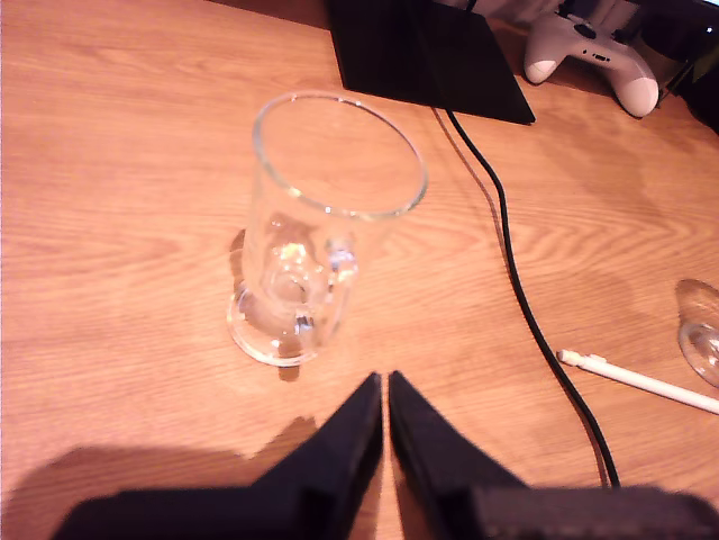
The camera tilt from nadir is 42 degrees.
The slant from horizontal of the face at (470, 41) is 1 degree.
